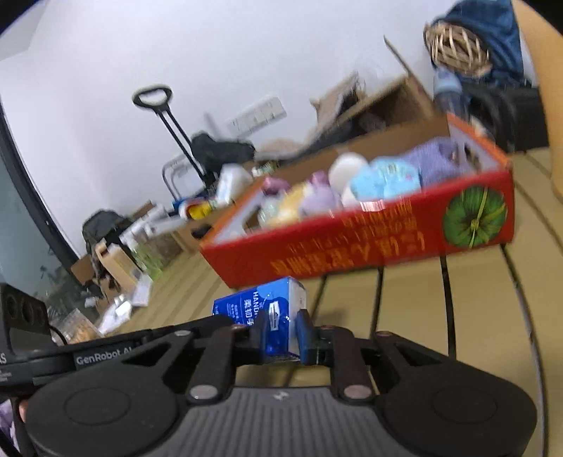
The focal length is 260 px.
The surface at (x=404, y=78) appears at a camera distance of thirty-nine centimetres.
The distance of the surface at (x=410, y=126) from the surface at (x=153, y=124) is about one hundred twenty-three centimetres.
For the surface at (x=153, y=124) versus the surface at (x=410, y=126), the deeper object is the surface at (x=153, y=124).
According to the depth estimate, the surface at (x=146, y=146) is one hundred nineteen centimetres from the camera.
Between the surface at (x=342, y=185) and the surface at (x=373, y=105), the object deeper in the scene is the surface at (x=373, y=105).
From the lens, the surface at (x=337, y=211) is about twenty-one centimetres away.
